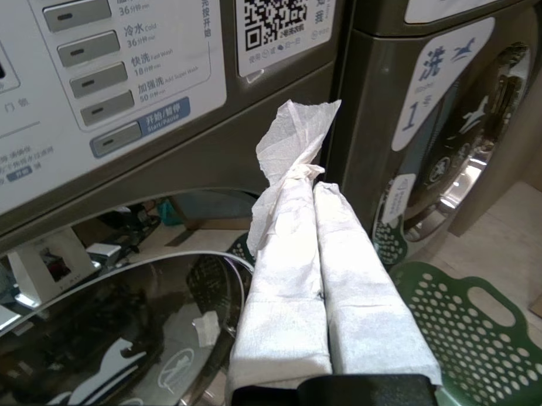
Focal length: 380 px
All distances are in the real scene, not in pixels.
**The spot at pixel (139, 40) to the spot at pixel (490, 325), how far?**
The distance is about 91.5 cm.

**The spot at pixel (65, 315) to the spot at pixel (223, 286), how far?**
The distance is about 19.7 cm.

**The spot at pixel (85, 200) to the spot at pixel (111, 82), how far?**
The distance is about 7.1 cm.

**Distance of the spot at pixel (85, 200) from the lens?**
That's 22.2 cm.

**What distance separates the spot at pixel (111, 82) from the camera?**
Maybe 19.1 cm.

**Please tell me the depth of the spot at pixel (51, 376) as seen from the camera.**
About 31.1 cm from the camera.

